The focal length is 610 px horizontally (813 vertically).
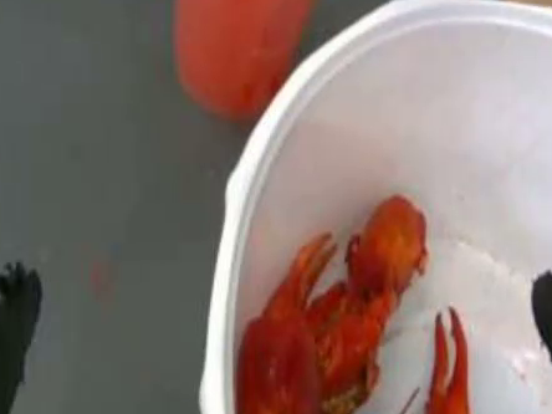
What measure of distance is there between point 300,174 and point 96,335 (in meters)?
0.095

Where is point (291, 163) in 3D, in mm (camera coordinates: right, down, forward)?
(5, -11, 209)

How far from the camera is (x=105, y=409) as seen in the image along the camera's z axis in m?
0.227

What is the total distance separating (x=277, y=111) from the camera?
0.186 metres

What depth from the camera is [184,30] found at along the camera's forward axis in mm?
274

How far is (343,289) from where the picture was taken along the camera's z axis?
25.7 cm

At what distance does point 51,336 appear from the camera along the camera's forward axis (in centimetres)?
23.2

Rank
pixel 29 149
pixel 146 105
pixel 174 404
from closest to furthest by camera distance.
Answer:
pixel 174 404 → pixel 29 149 → pixel 146 105

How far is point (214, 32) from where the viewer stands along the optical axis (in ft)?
0.855

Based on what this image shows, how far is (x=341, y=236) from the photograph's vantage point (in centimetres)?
27.0

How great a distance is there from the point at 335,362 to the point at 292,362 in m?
0.031

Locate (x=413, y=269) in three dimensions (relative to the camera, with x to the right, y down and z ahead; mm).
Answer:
(59, 21, 263)

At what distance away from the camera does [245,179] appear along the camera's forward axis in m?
0.173

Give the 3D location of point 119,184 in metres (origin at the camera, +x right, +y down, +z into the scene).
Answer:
(-0.070, -0.007, 0.267)

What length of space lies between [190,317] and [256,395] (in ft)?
0.203

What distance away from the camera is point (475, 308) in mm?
283

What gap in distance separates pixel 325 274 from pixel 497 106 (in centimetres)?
8.8

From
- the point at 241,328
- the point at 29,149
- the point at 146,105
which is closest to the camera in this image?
the point at 241,328

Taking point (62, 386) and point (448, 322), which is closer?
point (62, 386)

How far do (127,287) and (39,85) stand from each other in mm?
87

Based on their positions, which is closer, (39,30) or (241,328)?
(241,328)

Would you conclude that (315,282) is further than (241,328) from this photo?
Yes

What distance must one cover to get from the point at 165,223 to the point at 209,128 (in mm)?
45
